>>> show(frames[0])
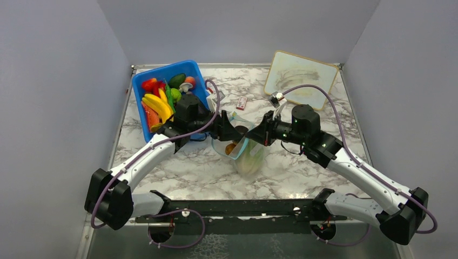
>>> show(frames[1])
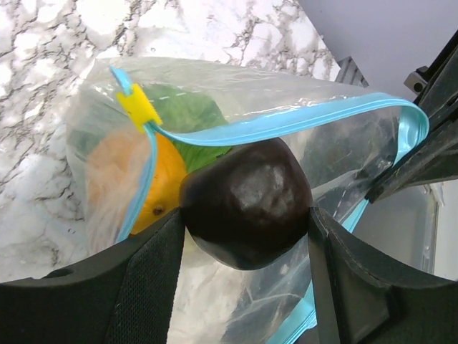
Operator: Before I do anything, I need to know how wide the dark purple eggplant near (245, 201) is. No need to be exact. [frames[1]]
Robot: 6 centimetres
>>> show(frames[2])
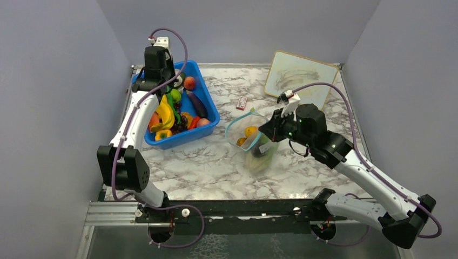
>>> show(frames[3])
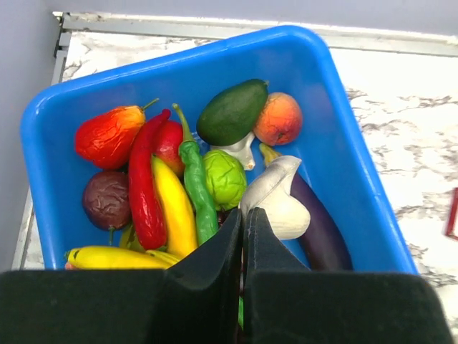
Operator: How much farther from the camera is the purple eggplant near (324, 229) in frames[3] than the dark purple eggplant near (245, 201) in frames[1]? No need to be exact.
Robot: 22 centimetres
